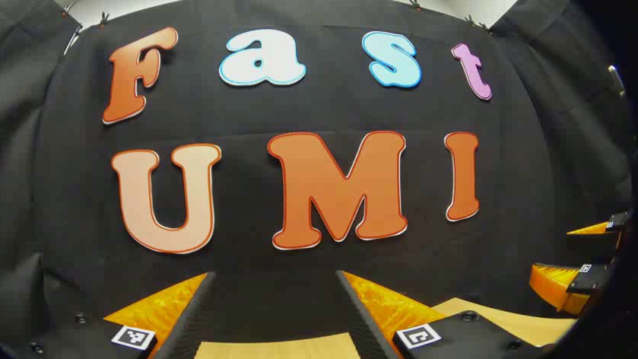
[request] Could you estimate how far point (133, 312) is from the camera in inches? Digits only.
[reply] 2.7
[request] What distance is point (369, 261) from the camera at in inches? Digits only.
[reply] 21.9
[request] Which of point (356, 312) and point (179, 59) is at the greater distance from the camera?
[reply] point (179, 59)
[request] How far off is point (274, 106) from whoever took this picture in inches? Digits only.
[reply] 19.7
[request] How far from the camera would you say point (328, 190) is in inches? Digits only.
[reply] 20.3
